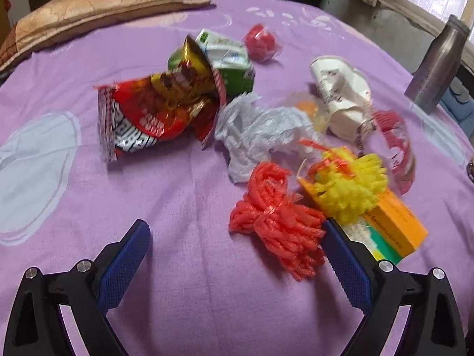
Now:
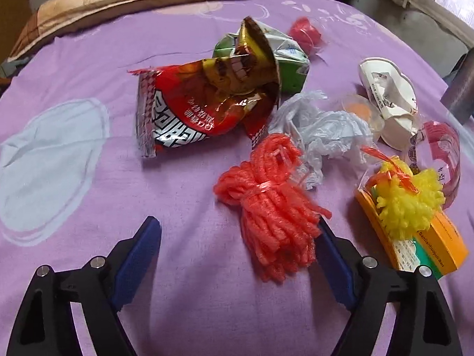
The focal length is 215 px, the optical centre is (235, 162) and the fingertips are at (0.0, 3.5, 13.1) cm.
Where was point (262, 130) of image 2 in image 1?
[210, 133]
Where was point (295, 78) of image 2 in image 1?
[244, 82]
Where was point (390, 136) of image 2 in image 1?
[339, 128]
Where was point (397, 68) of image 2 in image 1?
[350, 65]
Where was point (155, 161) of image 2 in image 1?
[117, 164]
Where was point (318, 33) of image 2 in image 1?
[271, 38]
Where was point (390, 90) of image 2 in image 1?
[340, 85]
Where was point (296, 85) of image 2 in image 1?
[246, 88]
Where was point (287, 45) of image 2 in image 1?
[231, 53]
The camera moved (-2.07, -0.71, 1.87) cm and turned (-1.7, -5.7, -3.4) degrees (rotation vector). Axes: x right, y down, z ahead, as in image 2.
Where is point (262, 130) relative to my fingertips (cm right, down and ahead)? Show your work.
Match in image 1: (210, 133)
Lens distortion: small
Corrected for the turn = (210, 133) rotated by (1.7, 5.7, 3.4) degrees = (233, 126)
Shift in x = 233 − 262 = -29 px
Pixels from centre = 233 − 235 = -2 px
Depth = (focal length × move right − pixels from centre × move ahead) ÷ shift = (215 × (-2.07) − (-2) × 1.87) ÷ (-29) = (-445.05 − (-3.74)) ÷ (-29) = -441.31 ÷ (-29) = 15.2 cm
Right of the camera = (x − centre x) × depth ÷ focal length = (262 − 235) × 15.2 ÷ 215 = 1.9 cm
Down from the camera = (y − centre y) × depth ÷ focal length = (130 − 162) × 15.2 ÷ 215 = -2.3 cm
From the fingertips = (right, down, depth) − fingertips = (1.9, -2.3, 15.2) − (0.0, 3.5, 13.1) = (1.9, -5.8, 2.1) cm
Between the fingers? no
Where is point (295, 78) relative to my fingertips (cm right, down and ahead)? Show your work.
Match in image 1: (244, 82)
Lens distortion: too large to triangulate
Depth by eye ≈ 16.7 cm
Right of the camera ≈ 5.0 cm
Down from the camera ≈ -7.1 cm
From the fingertips = (right, down, depth) − fingertips = (5.0, -7.1, 16.7) − (0.0, 3.5, 13.1) = (5.0, -10.6, 3.6) cm
Between the fingers? no
